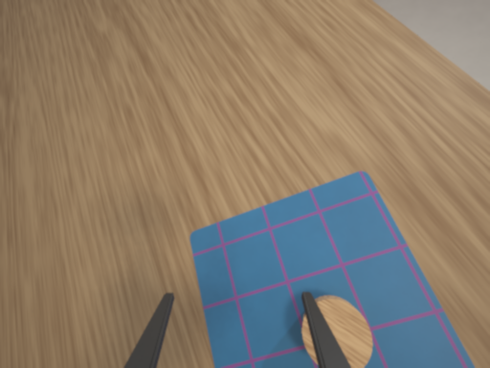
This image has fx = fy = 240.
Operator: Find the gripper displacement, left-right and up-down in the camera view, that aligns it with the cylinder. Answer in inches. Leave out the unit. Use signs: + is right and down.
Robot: [3.1, 3.4]
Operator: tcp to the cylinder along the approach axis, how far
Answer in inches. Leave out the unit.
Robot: 1.2
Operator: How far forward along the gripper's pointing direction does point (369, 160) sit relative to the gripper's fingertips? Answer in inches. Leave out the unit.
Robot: 5.8
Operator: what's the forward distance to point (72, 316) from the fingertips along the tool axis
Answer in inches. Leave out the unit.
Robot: 3.7
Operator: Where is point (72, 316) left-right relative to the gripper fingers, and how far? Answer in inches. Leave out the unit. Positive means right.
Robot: -7.6
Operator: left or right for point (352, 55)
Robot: right
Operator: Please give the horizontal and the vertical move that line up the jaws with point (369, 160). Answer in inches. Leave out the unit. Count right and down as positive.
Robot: [5.3, 0.0]
